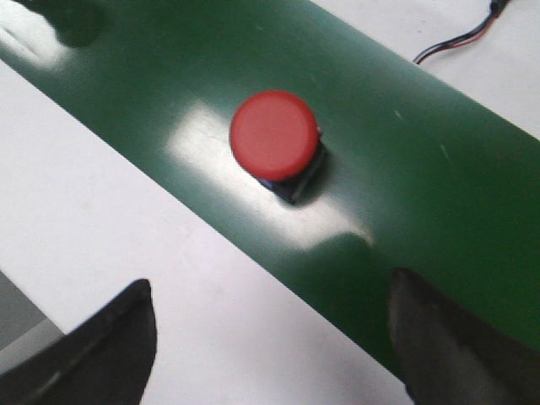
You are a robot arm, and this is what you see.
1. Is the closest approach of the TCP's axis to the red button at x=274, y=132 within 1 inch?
nope
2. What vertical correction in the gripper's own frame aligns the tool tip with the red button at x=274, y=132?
up: 3.7 centimetres
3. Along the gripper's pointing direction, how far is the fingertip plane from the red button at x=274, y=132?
~5.5 centimetres
